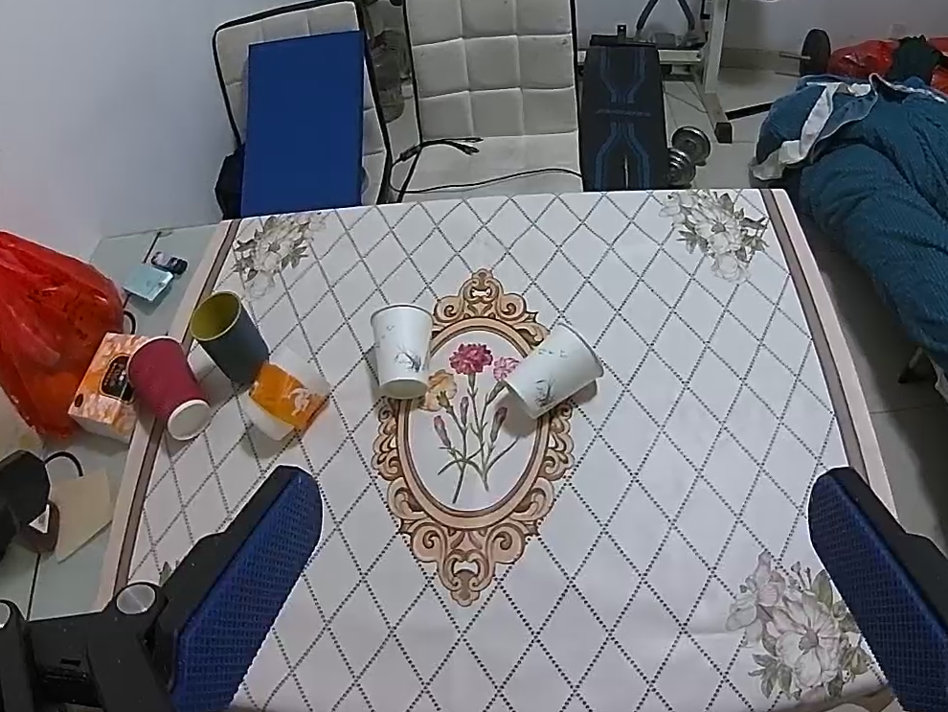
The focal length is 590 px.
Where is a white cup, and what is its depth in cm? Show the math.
Position in the image: (401, 328)
Edge pixels: (401, 305), (401, 400)
Size in pixels = 400 - 305 = 95 px
Physical size ≈ 10.2 cm
Distance from the camera = focal length × physical size / size in pixels = 590 × 10.2 / 95 = 63.3 cm
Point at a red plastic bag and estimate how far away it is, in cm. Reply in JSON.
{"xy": [60, 302], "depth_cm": 56.9}
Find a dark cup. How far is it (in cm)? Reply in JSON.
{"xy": [225, 328], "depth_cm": 60.2}
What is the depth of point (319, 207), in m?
1.199
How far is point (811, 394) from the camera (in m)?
0.618
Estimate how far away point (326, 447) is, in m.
0.590
